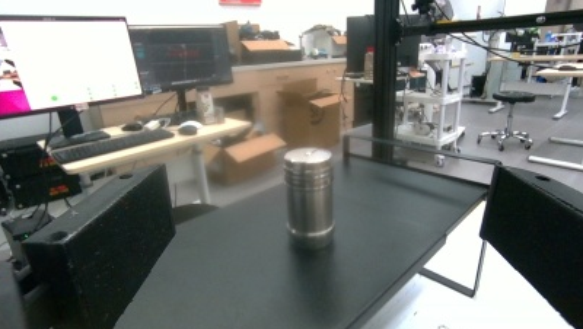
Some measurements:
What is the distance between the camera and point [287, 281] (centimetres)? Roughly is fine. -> 23 centimetres
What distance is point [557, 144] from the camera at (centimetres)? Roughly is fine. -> 283 centimetres
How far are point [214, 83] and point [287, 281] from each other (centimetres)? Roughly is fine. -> 168 centimetres
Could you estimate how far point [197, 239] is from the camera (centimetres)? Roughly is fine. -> 29 centimetres
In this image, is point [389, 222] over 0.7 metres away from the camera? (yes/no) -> no
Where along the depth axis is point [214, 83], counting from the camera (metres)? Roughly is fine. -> 1.77 metres
